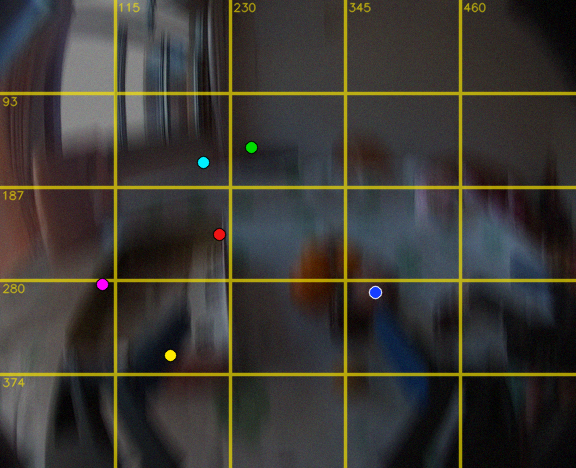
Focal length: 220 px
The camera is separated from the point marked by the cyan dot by 78.5 inches.
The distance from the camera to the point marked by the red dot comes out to 11.3 inches.
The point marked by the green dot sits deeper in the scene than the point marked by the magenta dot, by 86.9 inches.
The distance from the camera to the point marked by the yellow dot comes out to 3.1 inches.
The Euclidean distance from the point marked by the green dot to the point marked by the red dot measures 94.8 inches.
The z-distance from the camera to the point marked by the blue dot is 6.8 inches.
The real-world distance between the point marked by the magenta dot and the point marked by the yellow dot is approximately 7.0 inches.
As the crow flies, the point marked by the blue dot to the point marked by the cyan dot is 86.6 inches.
